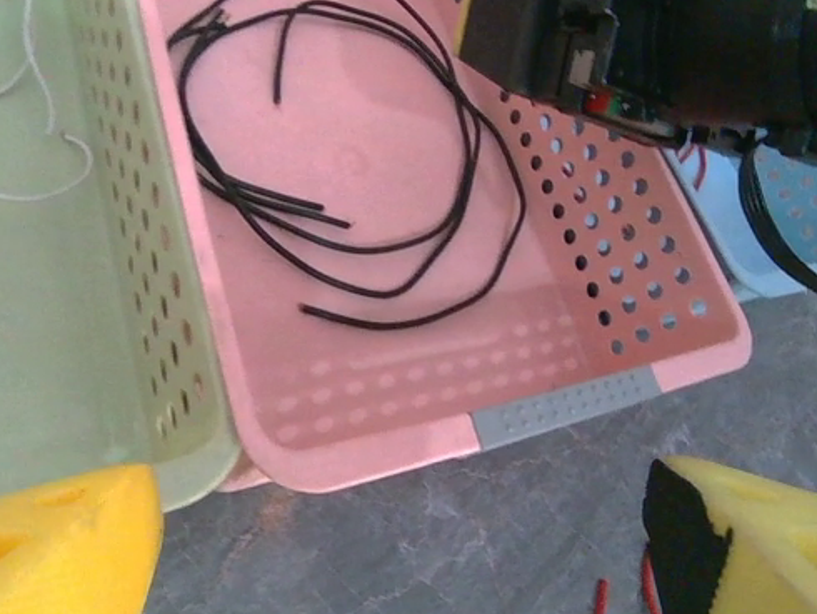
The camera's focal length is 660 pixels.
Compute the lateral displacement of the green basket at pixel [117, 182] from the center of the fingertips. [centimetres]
Should be 10.2 centimetres to the left.
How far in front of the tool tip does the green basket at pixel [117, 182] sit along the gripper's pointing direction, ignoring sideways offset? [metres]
Approx. 0.151 metres.
